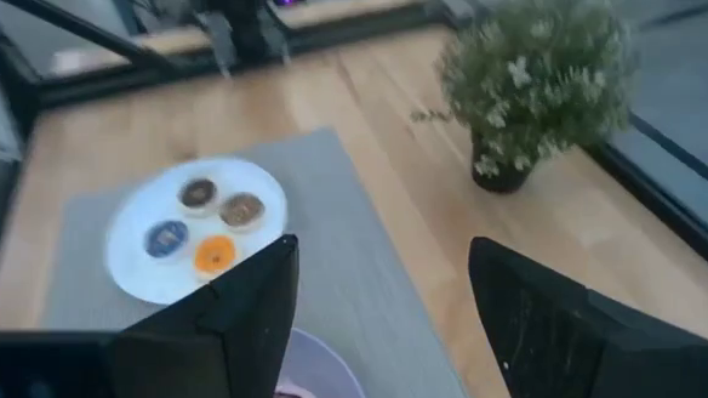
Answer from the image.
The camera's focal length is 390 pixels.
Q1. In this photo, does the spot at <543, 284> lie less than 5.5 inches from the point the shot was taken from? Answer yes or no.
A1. Yes.

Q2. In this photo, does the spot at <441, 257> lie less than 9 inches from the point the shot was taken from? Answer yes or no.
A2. No.

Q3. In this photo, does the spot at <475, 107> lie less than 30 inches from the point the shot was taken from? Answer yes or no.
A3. Yes.

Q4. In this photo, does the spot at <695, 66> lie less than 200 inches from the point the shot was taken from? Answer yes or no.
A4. Yes.

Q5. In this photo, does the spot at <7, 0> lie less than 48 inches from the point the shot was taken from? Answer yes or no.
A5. Yes.

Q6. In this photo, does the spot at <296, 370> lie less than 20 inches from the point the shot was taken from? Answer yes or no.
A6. Yes.

